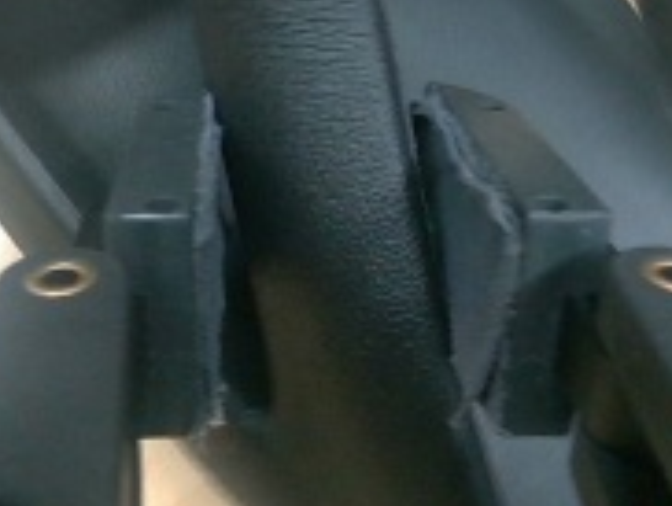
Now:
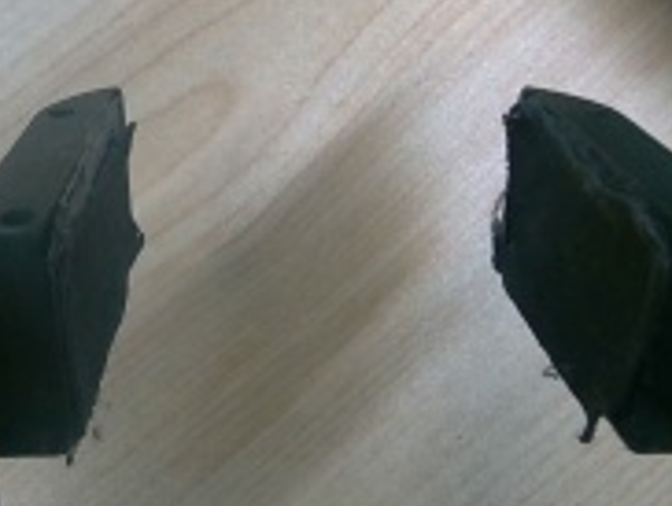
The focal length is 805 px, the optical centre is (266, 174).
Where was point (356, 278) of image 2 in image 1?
out of view
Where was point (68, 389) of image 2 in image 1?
on the gripper
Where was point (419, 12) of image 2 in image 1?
out of view
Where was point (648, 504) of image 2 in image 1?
out of view
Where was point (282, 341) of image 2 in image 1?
out of view
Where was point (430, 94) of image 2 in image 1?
out of view
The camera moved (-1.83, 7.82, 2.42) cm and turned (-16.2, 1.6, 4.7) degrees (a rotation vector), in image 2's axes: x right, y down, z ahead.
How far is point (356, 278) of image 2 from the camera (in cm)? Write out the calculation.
Same point in image 1: out of view, so can't triangulate
Depth ≈ 12.9 cm
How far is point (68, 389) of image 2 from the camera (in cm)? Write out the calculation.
Same point in image 1: it moves with the camera, so can't triangulate
Depth ≈ 7.8 cm
